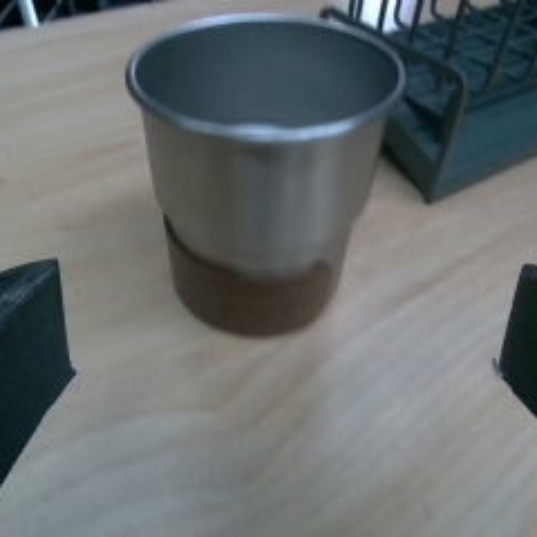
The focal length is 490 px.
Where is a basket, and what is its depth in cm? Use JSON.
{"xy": [535, 77], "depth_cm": 25.5}
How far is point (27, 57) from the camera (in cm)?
33.8
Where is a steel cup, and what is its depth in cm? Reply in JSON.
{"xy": [265, 168], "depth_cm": 11.8}
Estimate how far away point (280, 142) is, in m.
0.112
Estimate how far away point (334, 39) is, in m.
0.158
